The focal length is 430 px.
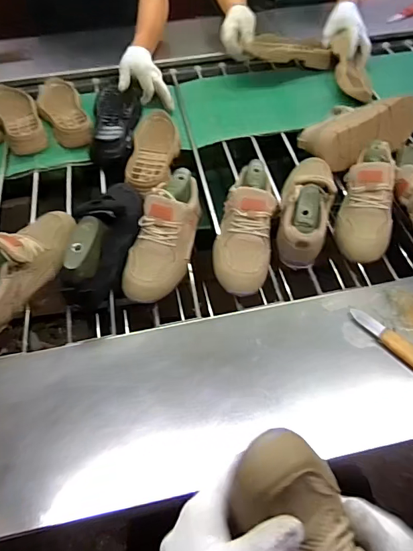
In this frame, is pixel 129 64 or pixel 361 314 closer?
pixel 361 314

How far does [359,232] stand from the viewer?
718 mm

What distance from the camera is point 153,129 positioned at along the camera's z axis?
0.955m

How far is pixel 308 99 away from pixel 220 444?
0.837 metres

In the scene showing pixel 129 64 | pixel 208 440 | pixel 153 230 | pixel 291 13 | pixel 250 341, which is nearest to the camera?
pixel 208 440

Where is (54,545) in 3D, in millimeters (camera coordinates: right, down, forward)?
(-375, 666, 1052)

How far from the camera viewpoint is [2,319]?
66.5cm

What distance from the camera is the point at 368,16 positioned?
1289 millimetres

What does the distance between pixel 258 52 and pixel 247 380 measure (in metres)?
0.862

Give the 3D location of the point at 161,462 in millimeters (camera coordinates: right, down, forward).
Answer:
(-56, 236, 538)

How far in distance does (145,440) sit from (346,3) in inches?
47.52

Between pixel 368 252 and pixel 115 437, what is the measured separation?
482 mm

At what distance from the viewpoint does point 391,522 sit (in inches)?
16.48

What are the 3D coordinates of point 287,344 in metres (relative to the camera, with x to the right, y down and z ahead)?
(0.119, 0.102, 0.626)

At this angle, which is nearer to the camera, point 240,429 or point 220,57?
point 240,429

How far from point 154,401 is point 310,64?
38.70 inches

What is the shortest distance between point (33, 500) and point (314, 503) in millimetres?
346

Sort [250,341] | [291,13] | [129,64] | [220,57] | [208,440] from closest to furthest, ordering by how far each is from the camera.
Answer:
[208,440]
[250,341]
[129,64]
[220,57]
[291,13]

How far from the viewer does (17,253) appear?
0.654 metres

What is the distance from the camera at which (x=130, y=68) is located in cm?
102.7

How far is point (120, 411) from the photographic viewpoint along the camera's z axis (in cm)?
56.9

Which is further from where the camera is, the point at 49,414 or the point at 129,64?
the point at 129,64

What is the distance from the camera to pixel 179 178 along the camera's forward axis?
0.755 meters
